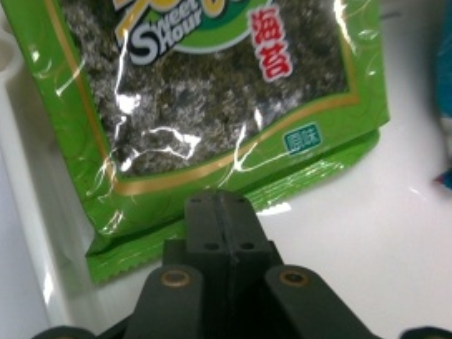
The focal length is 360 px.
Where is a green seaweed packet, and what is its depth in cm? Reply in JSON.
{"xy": [210, 93], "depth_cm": 10.7}
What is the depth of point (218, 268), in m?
0.076
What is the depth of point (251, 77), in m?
0.109
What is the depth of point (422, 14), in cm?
17.1
